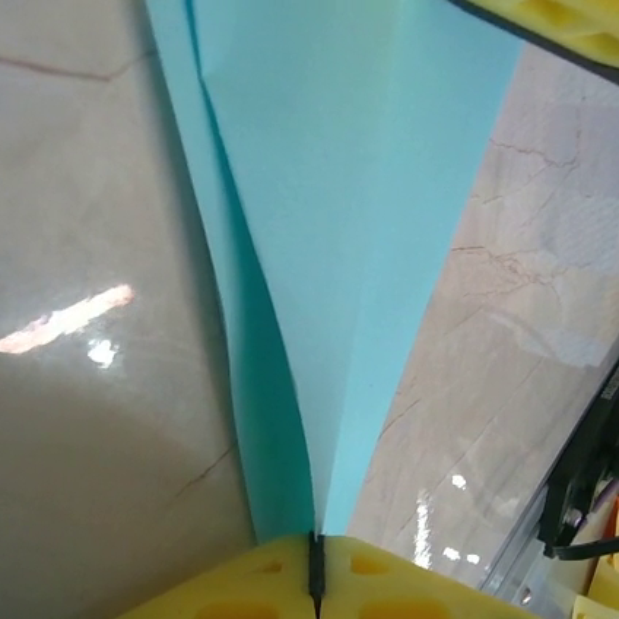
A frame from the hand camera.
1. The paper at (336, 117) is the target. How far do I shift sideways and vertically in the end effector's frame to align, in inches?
Move 0.1 in to the right and 2.6 in up.
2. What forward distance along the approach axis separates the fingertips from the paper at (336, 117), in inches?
0.5 in along the approach axis.
